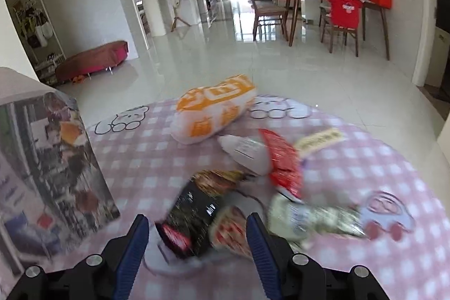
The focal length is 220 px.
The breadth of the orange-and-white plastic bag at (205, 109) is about 4.3 centimetres.
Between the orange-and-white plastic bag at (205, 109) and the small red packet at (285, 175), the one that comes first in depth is the small red packet.
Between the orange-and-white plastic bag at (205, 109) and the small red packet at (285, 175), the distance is 8.4 centimetres.
